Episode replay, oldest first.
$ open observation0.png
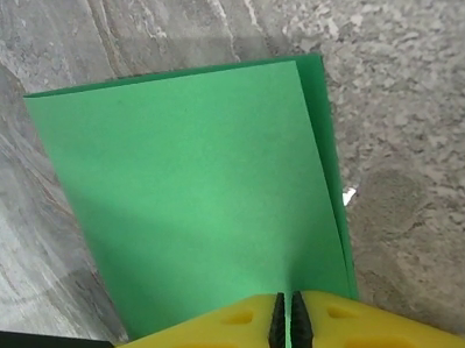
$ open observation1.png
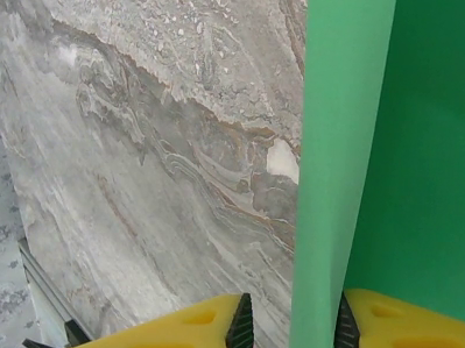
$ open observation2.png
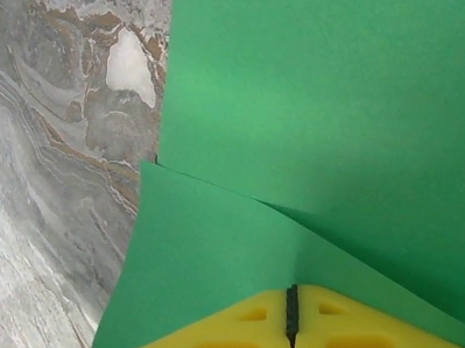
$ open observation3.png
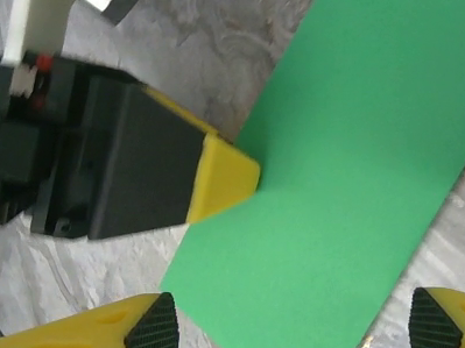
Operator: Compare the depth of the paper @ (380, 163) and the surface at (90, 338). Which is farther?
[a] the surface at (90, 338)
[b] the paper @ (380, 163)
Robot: b
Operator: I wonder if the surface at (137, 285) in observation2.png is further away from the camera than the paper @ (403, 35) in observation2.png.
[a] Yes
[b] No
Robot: a
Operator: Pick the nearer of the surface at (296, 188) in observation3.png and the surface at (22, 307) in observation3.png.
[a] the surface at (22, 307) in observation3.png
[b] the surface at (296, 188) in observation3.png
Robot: b
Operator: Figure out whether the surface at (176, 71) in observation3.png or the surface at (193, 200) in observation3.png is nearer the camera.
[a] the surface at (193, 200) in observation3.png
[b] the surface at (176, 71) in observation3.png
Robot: a
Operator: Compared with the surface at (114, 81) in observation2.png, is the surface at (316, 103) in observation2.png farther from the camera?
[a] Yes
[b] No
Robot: b
